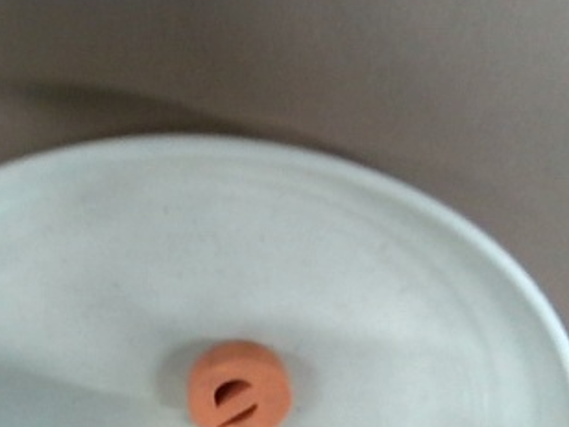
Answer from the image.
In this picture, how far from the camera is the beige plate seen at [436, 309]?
The camera is 17.5 centimetres from the beige plate seen at [436, 309].
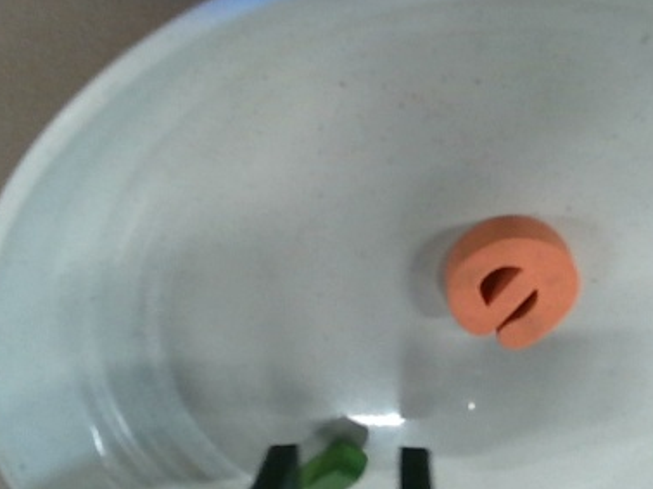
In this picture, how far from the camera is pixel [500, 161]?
The camera is 11.9 centimetres from pixel [500, 161].
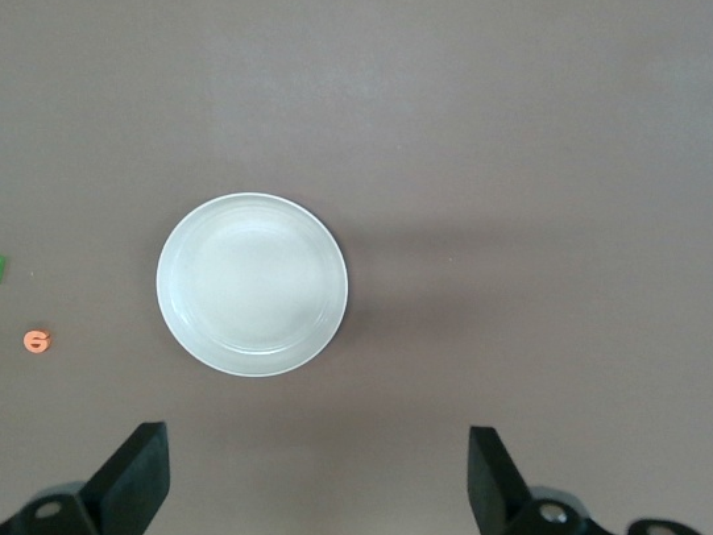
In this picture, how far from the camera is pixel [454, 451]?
The camera is 60.3 centimetres from pixel [454, 451].
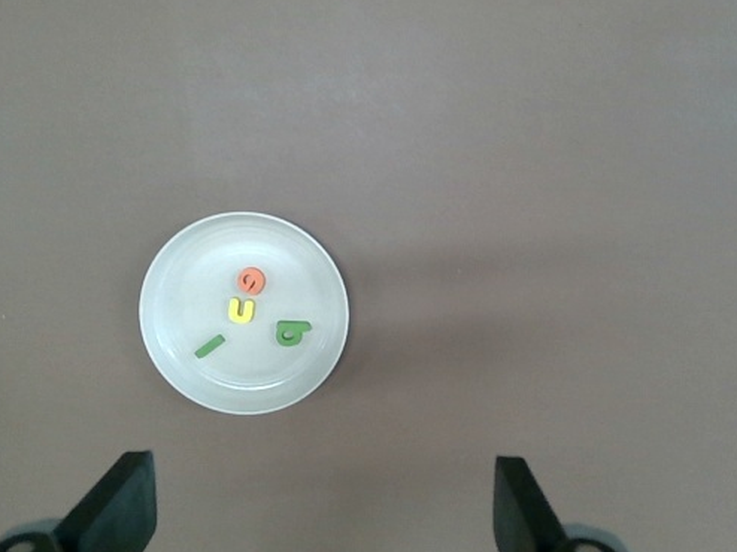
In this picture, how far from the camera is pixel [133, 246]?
The camera is 56.0 centimetres from pixel [133, 246].
